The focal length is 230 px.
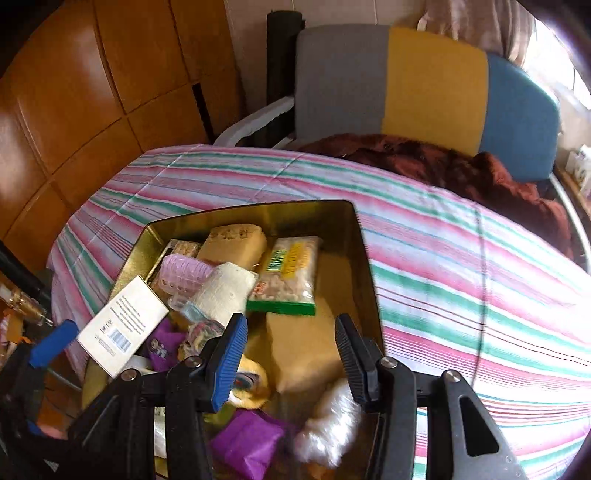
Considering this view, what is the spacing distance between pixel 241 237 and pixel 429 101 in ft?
2.646

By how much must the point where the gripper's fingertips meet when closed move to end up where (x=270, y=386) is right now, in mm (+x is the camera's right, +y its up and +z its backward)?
(-17, -70, -36)

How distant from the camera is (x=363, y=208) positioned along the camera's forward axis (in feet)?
0.993

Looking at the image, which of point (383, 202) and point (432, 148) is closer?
point (383, 202)

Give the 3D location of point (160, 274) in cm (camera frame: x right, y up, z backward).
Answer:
(-14.3, -1.9, -22.2)

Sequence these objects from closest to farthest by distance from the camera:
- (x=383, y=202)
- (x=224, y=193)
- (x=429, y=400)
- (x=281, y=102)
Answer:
(x=429, y=400), (x=383, y=202), (x=224, y=193), (x=281, y=102)

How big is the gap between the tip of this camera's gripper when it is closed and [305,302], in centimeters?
5.5

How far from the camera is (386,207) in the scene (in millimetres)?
300

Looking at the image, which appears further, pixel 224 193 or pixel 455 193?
pixel 455 193

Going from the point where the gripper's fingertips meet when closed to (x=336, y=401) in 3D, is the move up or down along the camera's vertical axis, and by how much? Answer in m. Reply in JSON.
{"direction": "down", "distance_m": 0.064}

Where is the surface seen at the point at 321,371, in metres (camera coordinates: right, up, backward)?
(0.023, -0.083, -0.151)

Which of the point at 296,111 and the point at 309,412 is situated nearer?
the point at 309,412

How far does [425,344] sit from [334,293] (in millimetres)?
110

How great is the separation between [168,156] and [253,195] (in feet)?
1.338

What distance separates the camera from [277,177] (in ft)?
1.243

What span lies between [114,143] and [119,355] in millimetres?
897

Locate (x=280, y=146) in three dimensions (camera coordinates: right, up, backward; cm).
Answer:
(-4.2, 48.4, -90.5)

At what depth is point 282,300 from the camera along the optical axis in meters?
0.189

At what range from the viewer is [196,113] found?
914mm

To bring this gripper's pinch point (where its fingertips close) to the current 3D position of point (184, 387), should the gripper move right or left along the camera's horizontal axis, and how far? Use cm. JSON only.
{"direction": "left", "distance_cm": 3.7}

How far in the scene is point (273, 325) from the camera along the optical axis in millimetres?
182

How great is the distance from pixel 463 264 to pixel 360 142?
442 mm

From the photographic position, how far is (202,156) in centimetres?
49.4

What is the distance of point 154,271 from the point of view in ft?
0.864

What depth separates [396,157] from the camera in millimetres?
494

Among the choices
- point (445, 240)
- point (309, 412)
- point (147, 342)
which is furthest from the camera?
point (445, 240)

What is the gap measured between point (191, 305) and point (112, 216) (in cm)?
43.0
